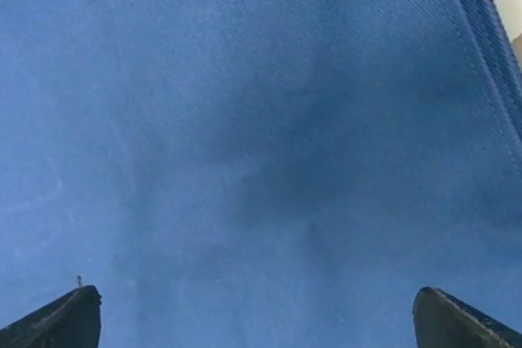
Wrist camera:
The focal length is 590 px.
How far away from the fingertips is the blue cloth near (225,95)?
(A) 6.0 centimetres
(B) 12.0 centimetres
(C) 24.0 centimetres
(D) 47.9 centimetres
A

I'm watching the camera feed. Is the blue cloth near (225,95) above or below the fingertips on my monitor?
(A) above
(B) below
A

